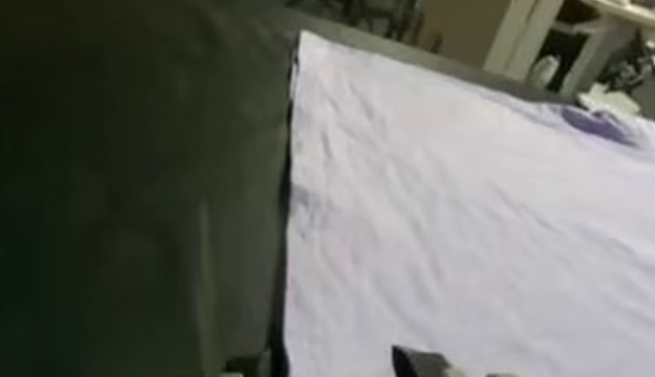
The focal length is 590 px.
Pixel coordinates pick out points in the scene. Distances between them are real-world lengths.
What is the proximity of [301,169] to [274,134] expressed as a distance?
0.045m

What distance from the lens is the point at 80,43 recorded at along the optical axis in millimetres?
420

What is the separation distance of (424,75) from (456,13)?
114.6cm

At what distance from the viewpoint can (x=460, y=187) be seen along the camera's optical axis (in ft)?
1.357

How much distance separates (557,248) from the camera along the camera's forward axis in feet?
1.267

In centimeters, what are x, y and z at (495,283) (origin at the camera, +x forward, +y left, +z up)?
(32.8, -9.4, -5.4)

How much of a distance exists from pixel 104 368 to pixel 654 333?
0.299 metres

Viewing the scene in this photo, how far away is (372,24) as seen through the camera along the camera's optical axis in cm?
357.7

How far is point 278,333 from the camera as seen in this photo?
0.252 meters

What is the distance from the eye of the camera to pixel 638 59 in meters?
2.218

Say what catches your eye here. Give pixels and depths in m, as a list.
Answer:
- T-shirt (543, 253): 0.374 m

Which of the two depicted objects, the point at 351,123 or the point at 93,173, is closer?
the point at 93,173

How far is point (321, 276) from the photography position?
289 millimetres

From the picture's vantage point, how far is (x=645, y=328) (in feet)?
1.104

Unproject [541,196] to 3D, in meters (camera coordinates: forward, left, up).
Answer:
(0.443, -0.161, -0.006)

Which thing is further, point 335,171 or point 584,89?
point 584,89

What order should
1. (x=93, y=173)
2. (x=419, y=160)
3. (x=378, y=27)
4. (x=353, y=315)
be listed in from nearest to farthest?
1. (x=353, y=315)
2. (x=93, y=173)
3. (x=419, y=160)
4. (x=378, y=27)

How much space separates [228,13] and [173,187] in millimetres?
298
